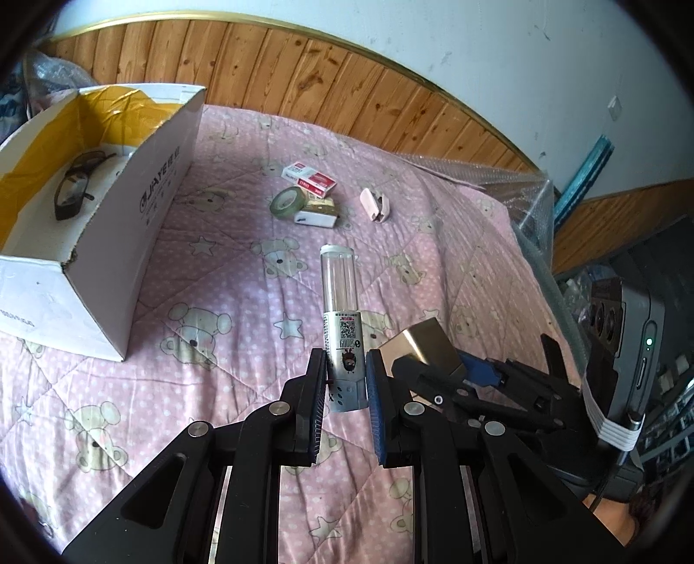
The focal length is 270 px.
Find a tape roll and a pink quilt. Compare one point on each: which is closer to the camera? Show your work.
Tape roll: at (290, 200), depth ≈ 31.1 cm
Pink quilt: at (227, 322), depth ≈ 21.8 cm
Compare the depths: 21.8 < 31.1
Closer: pink quilt
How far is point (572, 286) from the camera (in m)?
1.220
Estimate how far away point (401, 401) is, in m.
0.085
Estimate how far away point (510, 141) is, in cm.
61.3
